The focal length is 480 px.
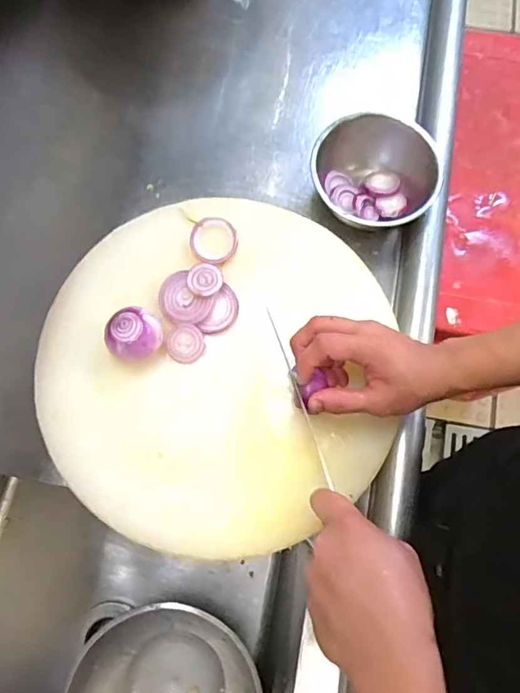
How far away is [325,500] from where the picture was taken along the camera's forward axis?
1.262ft

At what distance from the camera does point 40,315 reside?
60.2cm

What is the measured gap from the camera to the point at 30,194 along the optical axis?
59.8 centimetres

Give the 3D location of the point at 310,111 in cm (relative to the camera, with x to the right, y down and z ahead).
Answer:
(6.8, -31.6, 65.3)

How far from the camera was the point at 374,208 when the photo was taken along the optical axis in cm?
60.3

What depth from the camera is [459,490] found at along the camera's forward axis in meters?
0.497

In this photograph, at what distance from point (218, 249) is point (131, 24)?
1.386 ft

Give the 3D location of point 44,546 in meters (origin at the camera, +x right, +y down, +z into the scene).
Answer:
(-0.367, 0.340, 0.826)

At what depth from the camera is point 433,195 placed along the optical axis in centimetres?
55.3

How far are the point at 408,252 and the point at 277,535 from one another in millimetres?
356

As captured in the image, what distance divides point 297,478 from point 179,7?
2.199 feet

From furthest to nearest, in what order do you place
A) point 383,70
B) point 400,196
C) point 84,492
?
point 383,70, point 400,196, point 84,492

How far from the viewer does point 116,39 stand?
68.5 cm

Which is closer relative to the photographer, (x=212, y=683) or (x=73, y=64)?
(x=73, y=64)

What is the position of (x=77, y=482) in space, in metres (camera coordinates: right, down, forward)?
(-0.166, 0.124, 0.440)

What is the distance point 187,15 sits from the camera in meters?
0.695

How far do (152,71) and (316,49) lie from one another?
0.765ft

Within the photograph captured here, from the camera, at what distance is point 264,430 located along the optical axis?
489 millimetres

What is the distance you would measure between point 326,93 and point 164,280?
14.48 inches

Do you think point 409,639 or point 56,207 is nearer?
point 409,639

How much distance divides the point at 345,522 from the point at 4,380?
43.0 centimetres

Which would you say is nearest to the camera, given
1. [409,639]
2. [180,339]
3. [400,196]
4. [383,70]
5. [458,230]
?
[409,639]

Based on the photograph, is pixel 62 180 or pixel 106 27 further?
pixel 106 27
